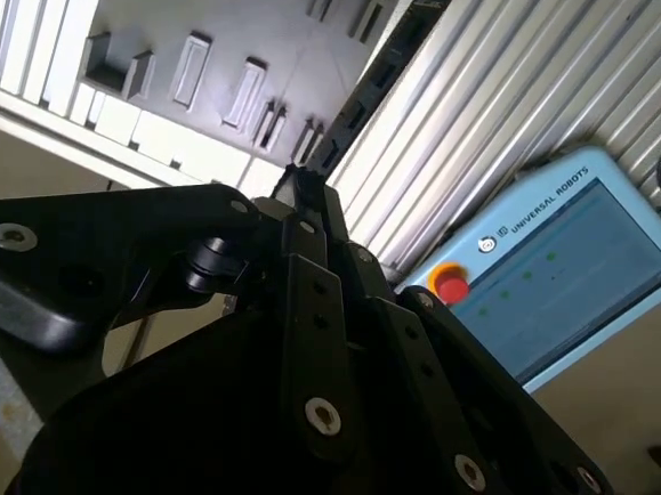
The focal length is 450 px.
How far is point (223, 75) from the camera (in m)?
0.363
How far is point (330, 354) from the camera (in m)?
0.075
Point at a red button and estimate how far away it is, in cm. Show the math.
Pixel: (451, 286)
Endpoints: (444, 272), (459, 301)
Size in pixels = sqrt((459 - 444)^2 + (301 - 272)^2) = 33 px
Real size ≈ 3.1 cm
Distance = focal length * real size / size in pixels = 450 * 3.1 / 33 = 42.3 cm
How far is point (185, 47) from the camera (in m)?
0.346
